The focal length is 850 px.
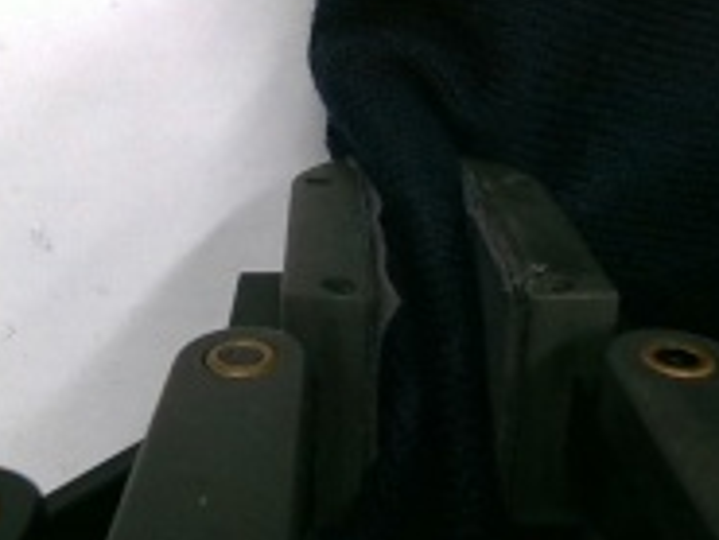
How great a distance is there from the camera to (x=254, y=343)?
0.078 metres

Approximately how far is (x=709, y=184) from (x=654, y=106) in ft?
0.039

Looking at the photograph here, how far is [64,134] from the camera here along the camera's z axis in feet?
0.381

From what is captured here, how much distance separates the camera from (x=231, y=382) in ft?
0.238

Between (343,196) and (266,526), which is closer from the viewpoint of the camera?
(266,526)

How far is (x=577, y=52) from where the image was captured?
108 millimetres

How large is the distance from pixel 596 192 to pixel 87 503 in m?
0.070

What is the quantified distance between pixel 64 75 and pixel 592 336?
81 mm

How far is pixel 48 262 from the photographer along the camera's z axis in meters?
0.112

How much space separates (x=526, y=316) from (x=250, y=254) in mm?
45

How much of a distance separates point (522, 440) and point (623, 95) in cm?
4.8

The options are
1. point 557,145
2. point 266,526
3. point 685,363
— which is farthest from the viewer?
point 557,145

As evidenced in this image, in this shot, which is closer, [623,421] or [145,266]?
[623,421]

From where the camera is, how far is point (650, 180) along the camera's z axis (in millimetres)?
105

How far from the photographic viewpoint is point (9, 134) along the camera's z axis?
0.380ft

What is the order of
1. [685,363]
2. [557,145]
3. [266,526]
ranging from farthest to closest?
[557,145], [685,363], [266,526]

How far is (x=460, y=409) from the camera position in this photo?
95mm

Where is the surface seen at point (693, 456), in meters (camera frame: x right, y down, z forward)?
(0.025, 0.014, 0.064)

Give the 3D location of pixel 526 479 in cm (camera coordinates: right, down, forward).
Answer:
(1.7, 2.1, 8.8)

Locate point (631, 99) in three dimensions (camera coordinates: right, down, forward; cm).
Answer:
(3.5, -2.2, 10.7)

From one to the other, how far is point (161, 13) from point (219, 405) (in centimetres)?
7.3

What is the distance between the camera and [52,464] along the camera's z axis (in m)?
0.106

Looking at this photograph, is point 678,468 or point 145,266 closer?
point 678,468
